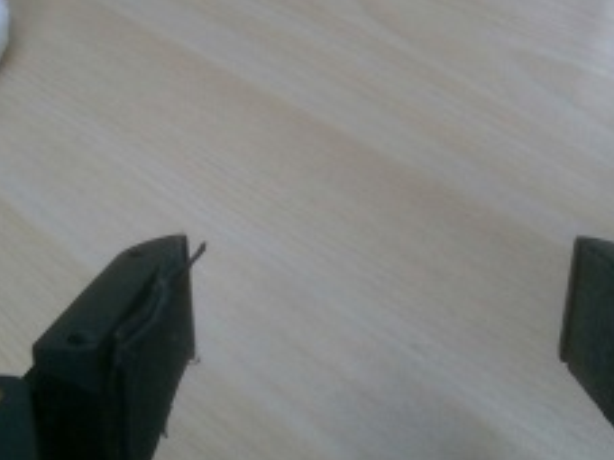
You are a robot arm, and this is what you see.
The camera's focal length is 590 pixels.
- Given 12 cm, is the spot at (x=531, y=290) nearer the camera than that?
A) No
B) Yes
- A)
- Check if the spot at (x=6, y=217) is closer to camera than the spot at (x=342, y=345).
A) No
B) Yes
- A)
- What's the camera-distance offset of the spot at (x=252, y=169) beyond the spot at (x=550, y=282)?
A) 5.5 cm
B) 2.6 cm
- B)
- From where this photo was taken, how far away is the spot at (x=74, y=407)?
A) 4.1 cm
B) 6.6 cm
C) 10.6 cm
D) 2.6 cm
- B)
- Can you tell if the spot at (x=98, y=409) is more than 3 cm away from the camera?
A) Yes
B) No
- A)
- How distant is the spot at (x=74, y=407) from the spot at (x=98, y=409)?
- 0.3 cm
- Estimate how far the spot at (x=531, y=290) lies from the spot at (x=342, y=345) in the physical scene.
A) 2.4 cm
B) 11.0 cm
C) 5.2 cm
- C)
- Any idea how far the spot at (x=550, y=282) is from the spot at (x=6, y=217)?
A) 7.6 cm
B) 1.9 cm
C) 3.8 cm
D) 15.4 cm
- D)
